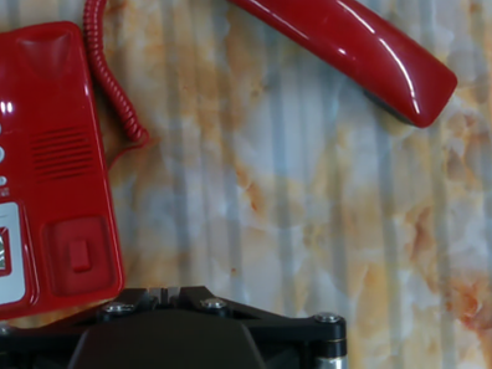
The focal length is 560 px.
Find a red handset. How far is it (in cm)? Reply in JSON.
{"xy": [317, 15], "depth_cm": 39.6}
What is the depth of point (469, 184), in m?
0.44
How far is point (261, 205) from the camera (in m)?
0.44
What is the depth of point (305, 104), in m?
0.44
